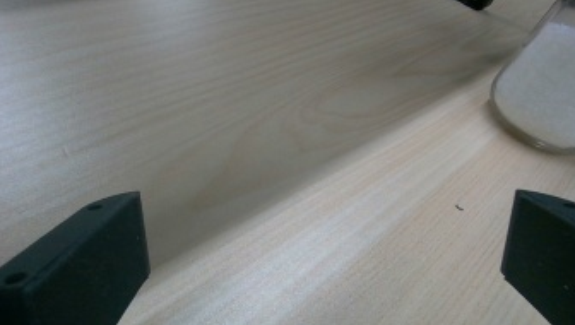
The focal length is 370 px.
<question>How far is the point at 326,9 from where the picture was taken? Give it in meters. Round it.</question>
<answer>0.33</answer>
<question>What's farther from the viewpoint: the point at 339,320 or the point at 456,65?</question>
<answer>point at 456,65</answer>
<question>Hey, which is nearer the camera, the point at 414,98 or the point at 199,118?</question>
<answer>point at 199,118</answer>
<question>Calculate the distance from the point at 199,118 to the point at 82,295. Give it in meters. Round it.</question>
<answer>0.14</answer>
<question>From this vantage point, how far off is the point at 238,134? Give it in meters. Round it.</question>
<answer>0.19</answer>
<question>From this vantage point, how far off is the point at 82,295? Give it in meters. Round it.</question>
<answer>0.07</answer>
